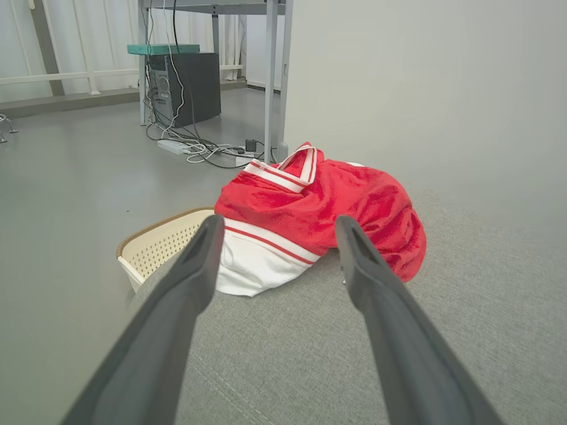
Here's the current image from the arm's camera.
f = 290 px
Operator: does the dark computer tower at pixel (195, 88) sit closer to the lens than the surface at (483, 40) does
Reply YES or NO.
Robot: NO
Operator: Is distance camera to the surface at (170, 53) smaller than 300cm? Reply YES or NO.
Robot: YES
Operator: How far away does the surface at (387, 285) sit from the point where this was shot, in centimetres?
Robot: 7.4
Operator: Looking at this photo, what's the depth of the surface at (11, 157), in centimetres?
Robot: 139.2
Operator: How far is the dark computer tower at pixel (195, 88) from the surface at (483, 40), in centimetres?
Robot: 149.1
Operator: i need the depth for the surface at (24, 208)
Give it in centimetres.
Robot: 103.9
